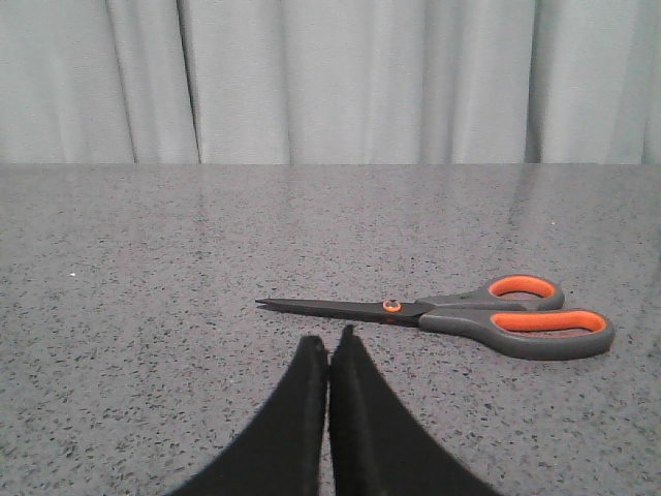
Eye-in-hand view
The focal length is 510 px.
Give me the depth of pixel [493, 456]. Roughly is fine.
8 inches

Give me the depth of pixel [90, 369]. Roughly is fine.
10 inches

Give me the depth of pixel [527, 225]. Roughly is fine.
17 inches

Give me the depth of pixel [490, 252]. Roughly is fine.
15 inches

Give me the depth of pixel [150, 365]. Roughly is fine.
10 inches

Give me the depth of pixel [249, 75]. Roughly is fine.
22 inches

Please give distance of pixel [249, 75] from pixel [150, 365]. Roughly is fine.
15 inches

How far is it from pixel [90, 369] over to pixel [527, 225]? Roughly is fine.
14 inches

